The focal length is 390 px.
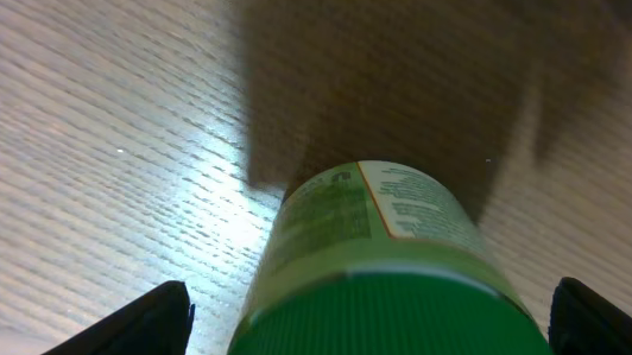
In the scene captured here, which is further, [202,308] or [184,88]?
[202,308]

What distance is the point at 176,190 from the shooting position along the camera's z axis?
13.3cm

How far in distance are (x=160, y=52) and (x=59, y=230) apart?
0.076 meters

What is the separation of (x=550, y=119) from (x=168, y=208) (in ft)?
0.423

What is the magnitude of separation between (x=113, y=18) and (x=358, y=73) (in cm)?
7.3

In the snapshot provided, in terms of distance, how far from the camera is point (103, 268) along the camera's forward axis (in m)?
0.146

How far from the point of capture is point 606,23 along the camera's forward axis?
10.5 centimetres

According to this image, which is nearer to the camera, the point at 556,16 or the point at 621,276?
the point at 556,16

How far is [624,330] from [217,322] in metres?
0.130

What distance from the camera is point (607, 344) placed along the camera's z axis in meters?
0.067

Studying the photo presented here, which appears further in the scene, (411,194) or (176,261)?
(176,261)

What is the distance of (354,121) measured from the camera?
12.0 centimetres

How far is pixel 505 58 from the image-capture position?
0.362ft

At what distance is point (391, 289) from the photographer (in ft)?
0.197

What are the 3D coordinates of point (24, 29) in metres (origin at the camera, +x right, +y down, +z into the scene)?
(-0.086, -0.044, 0.116)

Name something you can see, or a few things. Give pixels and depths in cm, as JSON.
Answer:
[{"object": "green-capped plastic bottle", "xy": [370, 227], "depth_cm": 7.7}]

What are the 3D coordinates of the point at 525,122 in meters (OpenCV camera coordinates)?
(0.066, -0.017, 0.117)

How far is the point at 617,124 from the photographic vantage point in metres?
0.115
